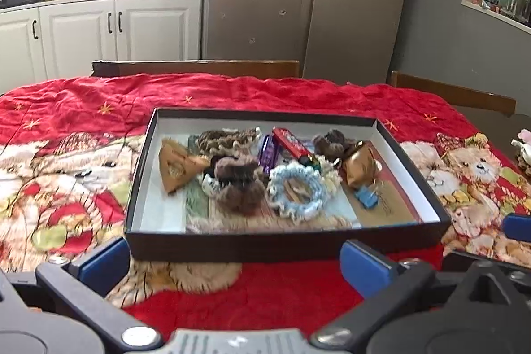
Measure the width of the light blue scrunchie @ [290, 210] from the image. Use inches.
Approximately 2.3 in

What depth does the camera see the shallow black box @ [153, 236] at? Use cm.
Approximately 25.6 cm

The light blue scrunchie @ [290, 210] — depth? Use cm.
Approximately 31.9 cm

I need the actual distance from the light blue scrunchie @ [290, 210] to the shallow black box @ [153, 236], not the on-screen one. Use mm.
Approximately 135 mm

